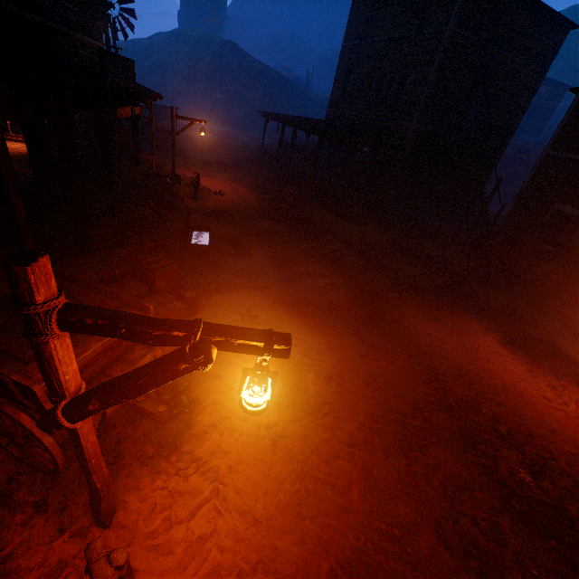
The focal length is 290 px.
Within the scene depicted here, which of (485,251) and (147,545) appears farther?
(485,251)

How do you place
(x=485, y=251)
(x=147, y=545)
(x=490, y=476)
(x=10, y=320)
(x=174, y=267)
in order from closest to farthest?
(x=147, y=545), (x=10, y=320), (x=490, y=476), (x=174, y=267), (x=485, y=251)

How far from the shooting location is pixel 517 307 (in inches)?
417

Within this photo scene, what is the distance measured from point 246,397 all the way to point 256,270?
6916 millimetres

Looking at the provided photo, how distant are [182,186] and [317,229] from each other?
727 cm

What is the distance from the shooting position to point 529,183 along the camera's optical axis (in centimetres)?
1247

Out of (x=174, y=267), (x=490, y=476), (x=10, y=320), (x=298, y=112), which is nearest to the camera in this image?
(x=10, y=320)

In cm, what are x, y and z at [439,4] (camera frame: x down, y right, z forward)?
(-1363, 717, 1387)

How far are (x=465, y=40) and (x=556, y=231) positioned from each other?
33.2ft

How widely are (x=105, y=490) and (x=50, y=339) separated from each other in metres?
2.10

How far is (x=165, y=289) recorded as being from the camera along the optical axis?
6.30m

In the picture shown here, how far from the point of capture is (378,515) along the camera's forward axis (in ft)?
13.0

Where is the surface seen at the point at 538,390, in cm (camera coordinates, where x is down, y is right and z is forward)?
(239, 590, 685)

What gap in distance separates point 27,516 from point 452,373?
7.65 m

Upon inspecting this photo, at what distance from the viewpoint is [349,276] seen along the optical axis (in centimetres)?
998

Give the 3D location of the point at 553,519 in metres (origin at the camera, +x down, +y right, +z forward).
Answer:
(3.49, 4.00, 4.39)

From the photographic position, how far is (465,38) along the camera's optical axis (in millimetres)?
13883

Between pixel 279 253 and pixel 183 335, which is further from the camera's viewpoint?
pixel 279 253

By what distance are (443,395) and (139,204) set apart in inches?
440

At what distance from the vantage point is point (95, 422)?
10.8 ft

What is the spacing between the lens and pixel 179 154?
21.3 meters

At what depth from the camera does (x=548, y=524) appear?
4309 millimetres

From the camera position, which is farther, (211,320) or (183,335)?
(211,320)
